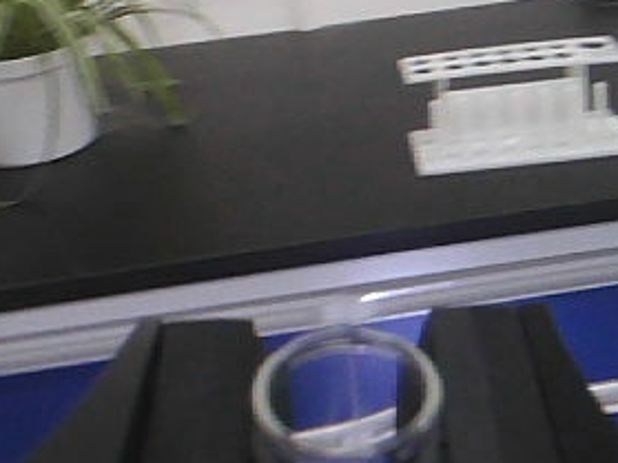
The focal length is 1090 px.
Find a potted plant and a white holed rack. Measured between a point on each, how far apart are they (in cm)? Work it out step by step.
Potted plant: pixel (18, 23), depth ≈ 116.9 cm
White holed rack: pixel (550, 120), depth ≈ 113.3 cm
Difference across the image ≈ 57.1 cm
Depth difference = 116.9 - 113.3 = 3.6 cm
Total distance = √(difference across the image² + depth difference²) = √(57.1² + 3.6²) = 57.2 cm
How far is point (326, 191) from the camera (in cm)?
107.4
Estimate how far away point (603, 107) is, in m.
1.18
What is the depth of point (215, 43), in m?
1.62
